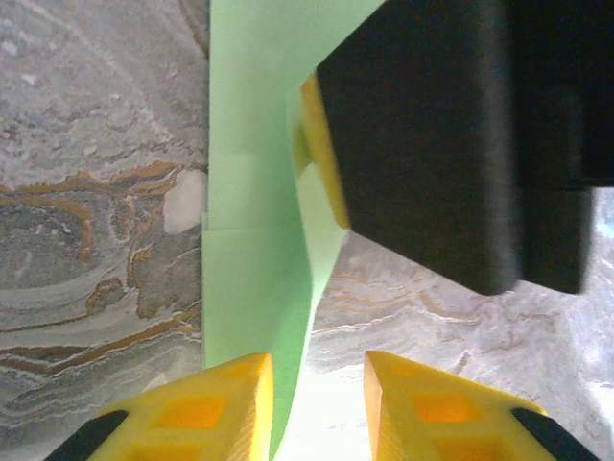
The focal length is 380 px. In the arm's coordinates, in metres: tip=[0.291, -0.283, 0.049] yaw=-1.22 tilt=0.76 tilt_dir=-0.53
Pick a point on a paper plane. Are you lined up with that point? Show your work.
Paper plane: at (254, 239)
Where the gripper would land if lowered straight down: (255, 341)
Gap right in the image: about -0.001 m
Gap up in the image: about 0.033 m
Image right, in the arm's axes = (cos(yaw), sin(yaw)) = (cos(-1.22), sin(-1.22)) = (0.344, -0.939)
Image up, in the arm's axes = (-sin(yaw), cos(yaw)) = (0.939, 0.344)
Move = gap right * image right + gap up * image up = -0.001 * (0.344, -0.939) + 0.033 * (0.939, 0.344) = (0.031, 0.012) m
Goal = tip + move = (0.291, -0.283) + (0.031, 0.012) = (0.322, -0.271) m
Length of the move = sqrt(0.031^2 + 0.012^2) = 0.033 m
Lined up (within 0.02 m)? 0.033 >= 0.02, so no
